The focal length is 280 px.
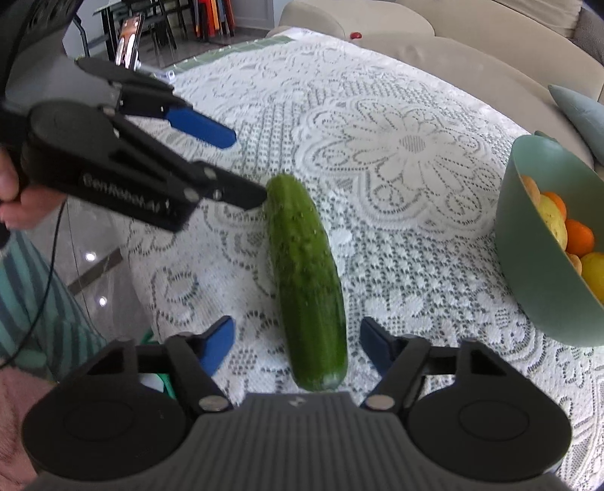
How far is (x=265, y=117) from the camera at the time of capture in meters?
0.312

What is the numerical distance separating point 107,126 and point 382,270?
186 mm

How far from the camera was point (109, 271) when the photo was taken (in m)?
0.689

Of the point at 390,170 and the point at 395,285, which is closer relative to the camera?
the point at 395,285

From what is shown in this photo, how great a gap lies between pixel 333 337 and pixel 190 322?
0.324 ft

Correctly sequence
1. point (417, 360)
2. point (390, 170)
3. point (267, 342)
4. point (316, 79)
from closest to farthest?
point (417, 360) → point (267, 342) → point (390, 170) → point (316, 79)

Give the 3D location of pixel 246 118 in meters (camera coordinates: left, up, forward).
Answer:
(0.061, 0.163, 0.310)

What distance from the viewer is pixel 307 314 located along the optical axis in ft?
0.450

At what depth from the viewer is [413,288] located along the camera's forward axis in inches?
7.29

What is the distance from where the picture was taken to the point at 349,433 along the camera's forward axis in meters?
0.046

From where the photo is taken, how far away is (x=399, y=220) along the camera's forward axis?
219mm

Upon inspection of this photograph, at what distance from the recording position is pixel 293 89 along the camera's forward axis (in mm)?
356

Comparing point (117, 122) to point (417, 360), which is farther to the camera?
point (117, 122)

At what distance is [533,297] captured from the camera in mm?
139

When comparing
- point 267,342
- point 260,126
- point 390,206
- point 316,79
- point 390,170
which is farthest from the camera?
point 316,79

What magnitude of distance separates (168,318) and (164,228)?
0.093 meters

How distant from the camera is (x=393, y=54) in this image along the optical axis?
1.702ft

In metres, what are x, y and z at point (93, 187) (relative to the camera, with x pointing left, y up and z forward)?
(0.075, 0.025, 0.082)

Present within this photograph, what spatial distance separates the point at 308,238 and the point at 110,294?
720mm

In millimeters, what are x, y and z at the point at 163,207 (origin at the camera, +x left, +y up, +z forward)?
(52, 18, 100)

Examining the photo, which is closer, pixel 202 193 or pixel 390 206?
pixel 202 193

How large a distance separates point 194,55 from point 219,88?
217.7 centimetres

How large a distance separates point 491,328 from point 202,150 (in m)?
0.313
